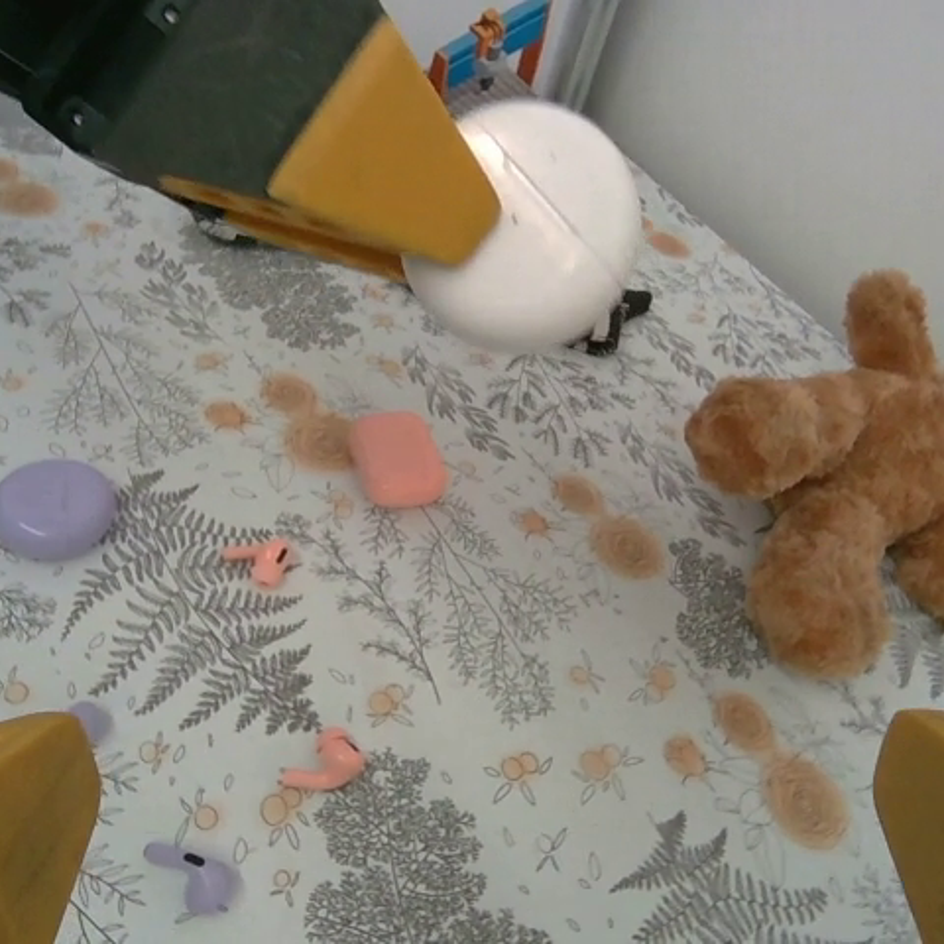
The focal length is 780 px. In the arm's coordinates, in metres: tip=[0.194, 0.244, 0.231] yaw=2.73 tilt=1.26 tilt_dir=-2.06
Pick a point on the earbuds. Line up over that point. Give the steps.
Earbuds: pixel (329, 760)
Spot straight below the gripper: below the picture
Gap right in the picture ≈ -0.013 m
Gap up in the picture ≈ 0.092 m
Picture right, in the arm's axes = (cos(yaw), sin(yaw)) = (cos(2.73), sin(2.73)) = (-0.916, 0.400)
Picture up, in the arm's axes = (-sin(yaw), cos(yaw)) = (-0.400, -0.916)
Move = gap right × picture right + gap up × picture up = -0.013 × (-0.916, 0.400) + 0.092 × (-0.400, -0.916) = (-0.025, -0.089) m
New position = tip + move = (0.194, 0.244) + (-0.025, -0.089) = (0.169, 0.155) m
Distance to move = √((-0.025)² + (-0.089)²) = 0.092 m
Lined up before moving (within 0.02 m)? 0.092 ≥ 0.02, so no
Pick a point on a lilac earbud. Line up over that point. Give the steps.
Lilac earbud: pixel (195, 872)
Spot straight below the gripper: below the picture
Gap right in the picture ≈ -0.051 m
Gap up in the picture ≈ 0.047 m
Picture right, in the arm's axes = (cos(yaw), sin(yaw)) = (cos(2.73), sin(2.73)) = (-0.916, 0.400)
Picture up, in the arm's axes = (-sin(yaw), cos(yaw)) = (-0.400, -0.916)
Move = gap right × picture right + gap up × picture up = -0.051 × (-0.916, 0.400) + 0.047 × (-0.400, -0.916) = (0.028, -0.063) m
New position = tip + move = (0.194, 0.244) + (0.028, -0.063) = (0.222, 0.181) m
Distance to move = √(0.028² + (-0.063)²) = 0.069 m
Lined up before moving (within 0.02 m)? 0.069 ≥ 0.02, so no
